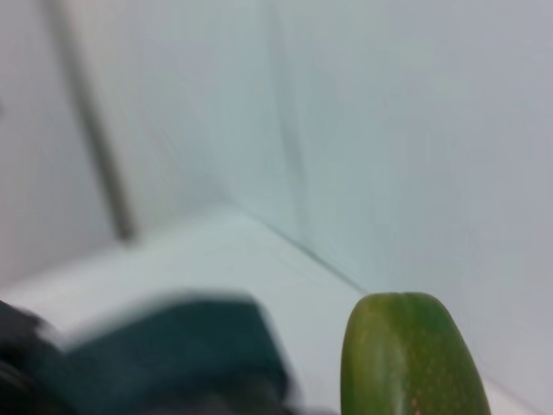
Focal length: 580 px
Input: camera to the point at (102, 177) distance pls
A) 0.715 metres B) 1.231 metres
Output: B) 1.231 metres
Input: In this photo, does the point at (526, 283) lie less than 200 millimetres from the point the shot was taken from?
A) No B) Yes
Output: A) No
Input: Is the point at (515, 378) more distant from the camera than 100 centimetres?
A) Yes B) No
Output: B) No
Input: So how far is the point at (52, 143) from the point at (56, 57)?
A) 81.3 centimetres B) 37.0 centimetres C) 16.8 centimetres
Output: C) 16.8 centimetres
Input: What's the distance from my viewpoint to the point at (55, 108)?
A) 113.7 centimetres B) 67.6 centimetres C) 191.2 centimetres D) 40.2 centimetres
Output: A) 113.7 centimetres
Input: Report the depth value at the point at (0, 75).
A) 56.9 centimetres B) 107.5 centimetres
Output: B) 107.5 centimetres
